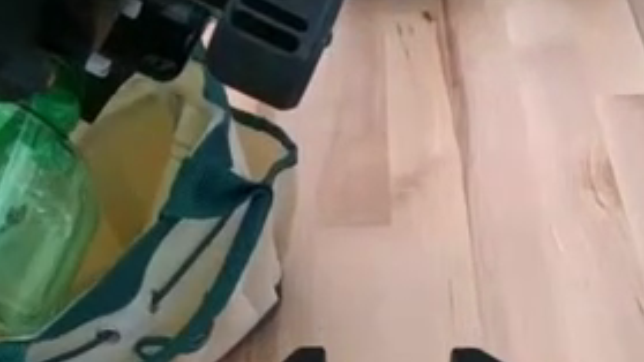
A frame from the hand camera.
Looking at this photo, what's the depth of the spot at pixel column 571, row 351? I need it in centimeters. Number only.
38.3

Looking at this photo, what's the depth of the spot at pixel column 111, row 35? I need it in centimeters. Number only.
24.9

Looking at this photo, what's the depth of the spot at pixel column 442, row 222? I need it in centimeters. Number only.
45.3

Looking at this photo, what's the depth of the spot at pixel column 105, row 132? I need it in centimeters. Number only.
32.1

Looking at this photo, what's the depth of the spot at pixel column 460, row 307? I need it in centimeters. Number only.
41.0

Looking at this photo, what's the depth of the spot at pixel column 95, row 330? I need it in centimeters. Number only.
27.9

